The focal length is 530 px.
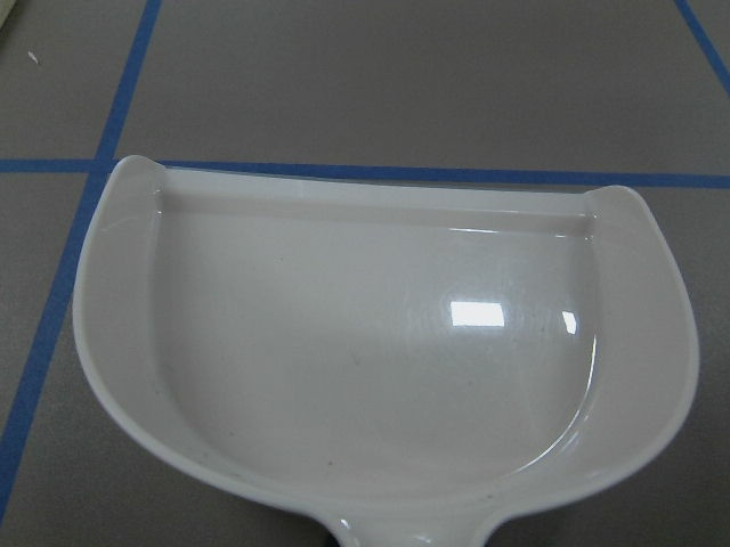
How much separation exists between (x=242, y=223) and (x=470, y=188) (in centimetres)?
12.6

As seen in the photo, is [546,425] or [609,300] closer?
[546,425]

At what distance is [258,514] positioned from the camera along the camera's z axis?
0.204 meters

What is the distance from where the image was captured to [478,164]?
0.306 meters

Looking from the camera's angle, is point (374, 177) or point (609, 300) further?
point (374, 177)

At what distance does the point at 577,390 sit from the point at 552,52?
0.804 ft

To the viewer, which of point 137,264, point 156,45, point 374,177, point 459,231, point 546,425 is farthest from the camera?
point 156,45

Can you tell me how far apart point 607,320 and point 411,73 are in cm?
19.9

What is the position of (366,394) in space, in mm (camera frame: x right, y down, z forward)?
(0, 51, 227)

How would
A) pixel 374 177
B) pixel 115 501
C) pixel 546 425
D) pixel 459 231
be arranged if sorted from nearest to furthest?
1. pixel 115 501
2. pixel 546 425
3. pixel 459 231
4. pixel 374 177

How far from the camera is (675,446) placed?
0.226 meters

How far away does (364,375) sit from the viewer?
0.231m

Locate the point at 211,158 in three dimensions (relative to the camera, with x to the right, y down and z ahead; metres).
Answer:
(-0.087, -0.066, 0.298)

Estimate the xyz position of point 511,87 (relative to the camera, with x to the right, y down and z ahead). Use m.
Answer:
(0.095, -0.123, 0.344)

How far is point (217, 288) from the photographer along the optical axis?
249mm

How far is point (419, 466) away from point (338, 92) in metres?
0.228

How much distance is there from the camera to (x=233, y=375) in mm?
230

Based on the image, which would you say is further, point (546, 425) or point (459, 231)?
point (459, 231)

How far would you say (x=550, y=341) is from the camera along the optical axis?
9.65 inches

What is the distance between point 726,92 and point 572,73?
104 millimetres

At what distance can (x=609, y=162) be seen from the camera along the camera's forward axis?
1.026 ft

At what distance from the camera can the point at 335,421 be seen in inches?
8.74

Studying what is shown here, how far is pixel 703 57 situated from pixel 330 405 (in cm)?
35.9
